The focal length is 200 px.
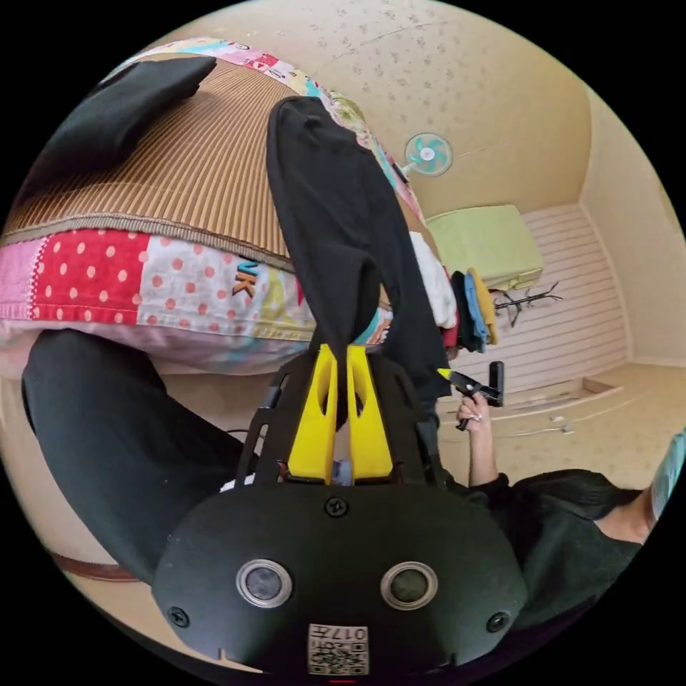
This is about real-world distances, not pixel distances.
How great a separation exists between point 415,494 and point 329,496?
25 millimetres

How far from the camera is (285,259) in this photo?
0.731 feet

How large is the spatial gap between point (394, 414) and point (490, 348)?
8.697 ft

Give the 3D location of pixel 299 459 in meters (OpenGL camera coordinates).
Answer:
(-0.017, -0.038, -0.063)

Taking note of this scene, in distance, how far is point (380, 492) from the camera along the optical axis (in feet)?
0.161

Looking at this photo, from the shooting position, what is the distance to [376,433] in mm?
74

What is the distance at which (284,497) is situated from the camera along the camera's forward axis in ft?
0.153

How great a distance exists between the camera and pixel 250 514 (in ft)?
0.135

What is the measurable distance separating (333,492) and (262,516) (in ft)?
0.071

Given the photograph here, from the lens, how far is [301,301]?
25.2 centimetres

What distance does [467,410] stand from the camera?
16.43 inches

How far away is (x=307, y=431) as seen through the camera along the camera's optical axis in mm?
73

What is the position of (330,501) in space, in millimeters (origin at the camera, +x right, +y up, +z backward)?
(-5, -43, -47)

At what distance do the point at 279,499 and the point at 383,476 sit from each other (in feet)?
0.114

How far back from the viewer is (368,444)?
70 millimetres

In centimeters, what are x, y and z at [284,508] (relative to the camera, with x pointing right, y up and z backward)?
(-1.8, -4.4, -4.4)

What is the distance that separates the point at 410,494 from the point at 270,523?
4.0 centimetres
